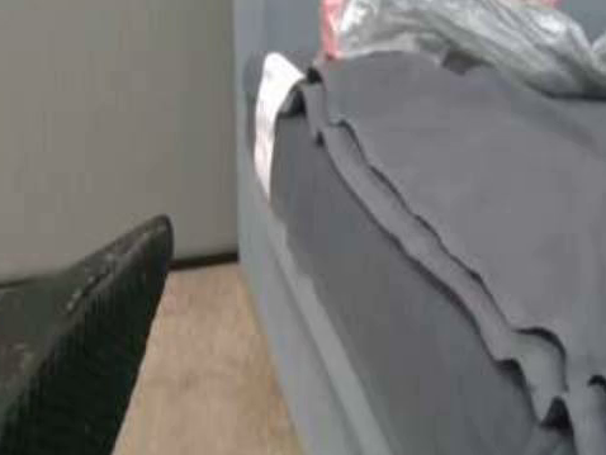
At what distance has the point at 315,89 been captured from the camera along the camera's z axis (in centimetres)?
46.1

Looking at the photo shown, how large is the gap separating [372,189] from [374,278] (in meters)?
0.041

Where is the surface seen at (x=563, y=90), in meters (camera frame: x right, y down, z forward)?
(0.241, -0.096, 0.542)

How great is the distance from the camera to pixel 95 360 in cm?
9.7

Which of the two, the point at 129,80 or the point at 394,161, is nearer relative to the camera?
the point at 394,161

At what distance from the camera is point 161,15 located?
89.6cm

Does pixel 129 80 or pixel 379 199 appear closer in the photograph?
pixel 379 199

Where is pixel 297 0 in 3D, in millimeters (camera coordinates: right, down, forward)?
(-6, -205, 742)

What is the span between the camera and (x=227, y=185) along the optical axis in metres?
1.006

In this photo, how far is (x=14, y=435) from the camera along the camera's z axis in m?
0.080

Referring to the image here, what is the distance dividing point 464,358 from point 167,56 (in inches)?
28.59

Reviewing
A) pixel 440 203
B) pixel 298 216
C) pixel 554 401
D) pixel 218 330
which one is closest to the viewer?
pixel 554 401

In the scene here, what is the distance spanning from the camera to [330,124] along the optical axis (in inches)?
17.18

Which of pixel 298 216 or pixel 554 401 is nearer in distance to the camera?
pixel 554 401

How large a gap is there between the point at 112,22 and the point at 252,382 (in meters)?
0.420

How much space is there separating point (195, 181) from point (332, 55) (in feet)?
1.630

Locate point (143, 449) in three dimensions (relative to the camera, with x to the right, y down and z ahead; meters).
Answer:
(-0.165, 0.175, 0.675)

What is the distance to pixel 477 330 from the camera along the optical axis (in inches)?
10.79

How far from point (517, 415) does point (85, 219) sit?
0.818 meters

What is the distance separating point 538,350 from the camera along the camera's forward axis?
23.7cm

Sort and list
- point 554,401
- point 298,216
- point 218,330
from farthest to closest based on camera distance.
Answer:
point 218,330
point 298,216
point 554,401

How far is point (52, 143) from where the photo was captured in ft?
2.974

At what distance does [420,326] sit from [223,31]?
686mm
